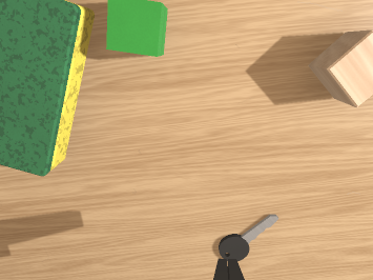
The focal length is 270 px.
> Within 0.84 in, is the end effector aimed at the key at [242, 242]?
No.
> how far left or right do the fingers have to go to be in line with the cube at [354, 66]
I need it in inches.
Right: 2.6 in.
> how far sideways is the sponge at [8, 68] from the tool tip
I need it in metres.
Left: 0.113 m.
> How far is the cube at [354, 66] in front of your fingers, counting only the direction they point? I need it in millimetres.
About 44 mm.
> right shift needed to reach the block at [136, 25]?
No.
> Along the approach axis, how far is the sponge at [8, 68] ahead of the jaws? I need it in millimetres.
About 40 mm.
